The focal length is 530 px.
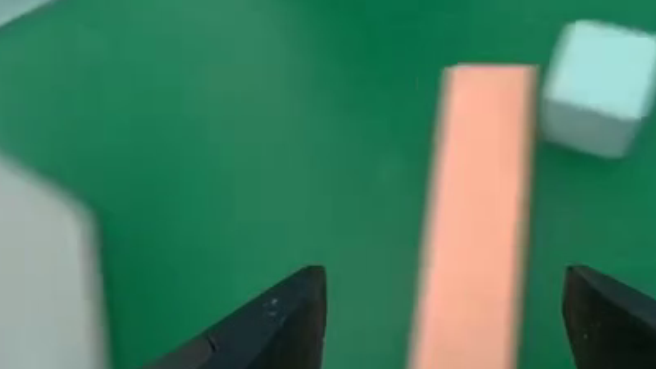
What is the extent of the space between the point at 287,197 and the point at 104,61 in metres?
0.115

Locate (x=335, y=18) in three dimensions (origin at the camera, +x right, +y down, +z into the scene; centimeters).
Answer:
(0.4, -6.8, 22.3)

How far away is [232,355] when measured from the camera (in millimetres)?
70

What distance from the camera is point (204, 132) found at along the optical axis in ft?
0.733

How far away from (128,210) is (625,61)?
7.40 inches

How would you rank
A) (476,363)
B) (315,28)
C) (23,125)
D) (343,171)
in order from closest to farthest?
(476,363)
(343,171)
(315,28)
(23,125)

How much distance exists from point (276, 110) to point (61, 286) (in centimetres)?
9.9

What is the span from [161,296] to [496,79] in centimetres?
14.3

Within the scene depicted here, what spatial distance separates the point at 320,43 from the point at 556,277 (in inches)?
5.11

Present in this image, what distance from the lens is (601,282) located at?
0.089 metres

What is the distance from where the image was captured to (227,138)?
21.9cm

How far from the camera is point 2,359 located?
16.0cm

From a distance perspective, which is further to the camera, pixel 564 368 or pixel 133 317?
pixel 133 317

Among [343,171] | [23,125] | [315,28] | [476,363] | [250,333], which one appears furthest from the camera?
[23,125]

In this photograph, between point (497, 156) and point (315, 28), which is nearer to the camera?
point (497, 156)

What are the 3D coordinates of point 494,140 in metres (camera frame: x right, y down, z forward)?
(0.053, -0.014, 0.165)

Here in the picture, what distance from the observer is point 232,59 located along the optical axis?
23.2 cm

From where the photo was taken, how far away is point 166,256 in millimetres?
209

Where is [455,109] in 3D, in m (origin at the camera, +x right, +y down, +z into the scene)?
(0.042, -0.025, 0.173)

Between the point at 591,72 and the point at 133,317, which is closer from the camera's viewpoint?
the point at 591,72

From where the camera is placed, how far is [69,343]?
0.188m

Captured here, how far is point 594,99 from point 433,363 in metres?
0.091

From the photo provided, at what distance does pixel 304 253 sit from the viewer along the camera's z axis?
0.631ft
